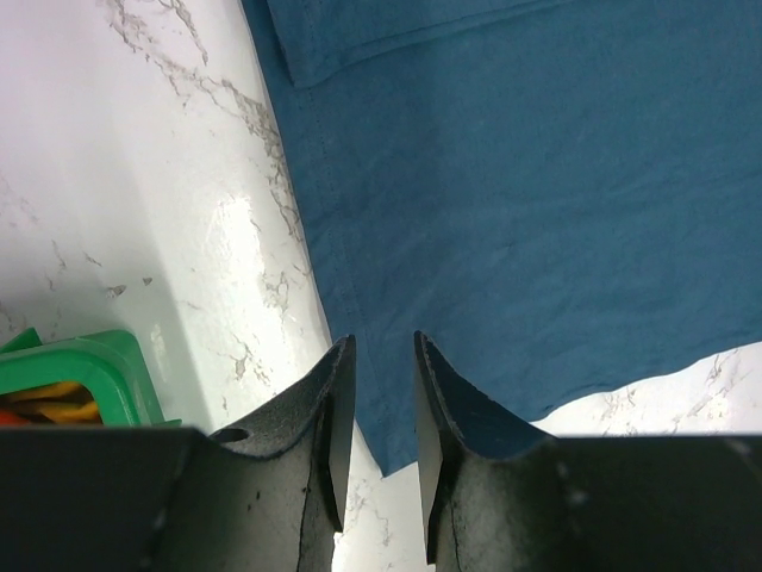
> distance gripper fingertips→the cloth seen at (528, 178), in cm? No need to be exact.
14 centimetres.
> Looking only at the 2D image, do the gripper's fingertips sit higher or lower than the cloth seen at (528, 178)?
Lower.
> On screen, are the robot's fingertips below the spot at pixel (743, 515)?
No.
